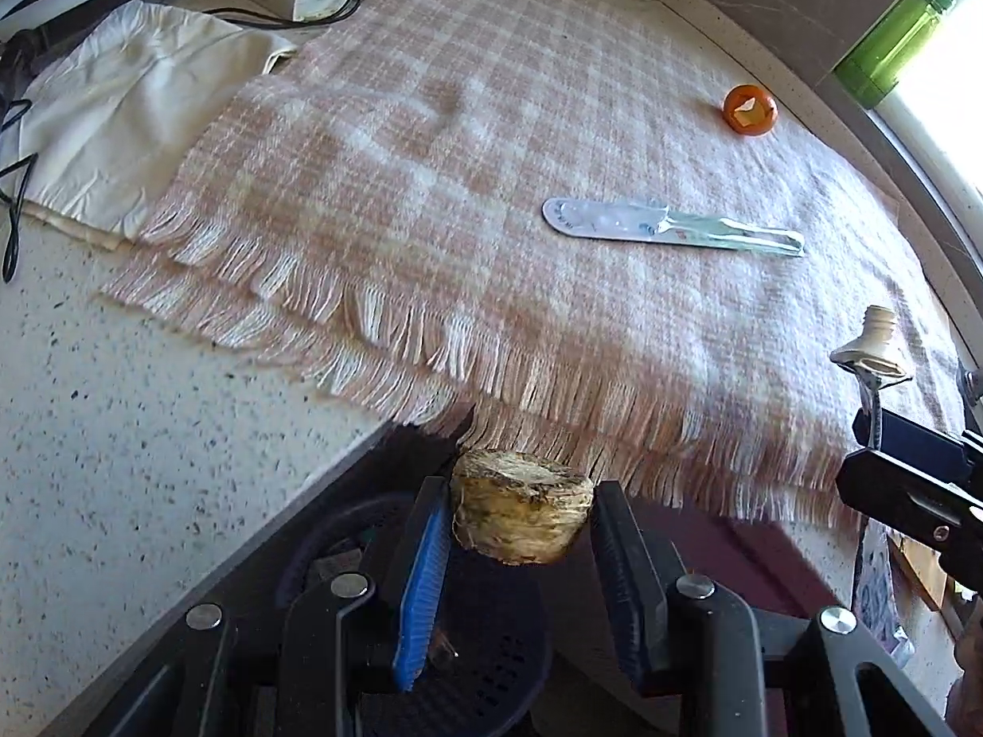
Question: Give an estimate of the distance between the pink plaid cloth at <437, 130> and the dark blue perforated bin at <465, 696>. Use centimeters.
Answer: 50.3 centimeters

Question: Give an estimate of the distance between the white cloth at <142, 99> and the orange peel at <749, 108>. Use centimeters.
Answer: 47.4 centimeters

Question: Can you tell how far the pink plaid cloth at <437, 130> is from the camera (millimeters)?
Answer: 231 millimeters

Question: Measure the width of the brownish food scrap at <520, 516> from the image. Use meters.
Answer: 0.030 meters

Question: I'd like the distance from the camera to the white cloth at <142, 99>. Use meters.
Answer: 0.178 meters

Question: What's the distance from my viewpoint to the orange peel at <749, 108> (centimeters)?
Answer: 37.4 centimeters

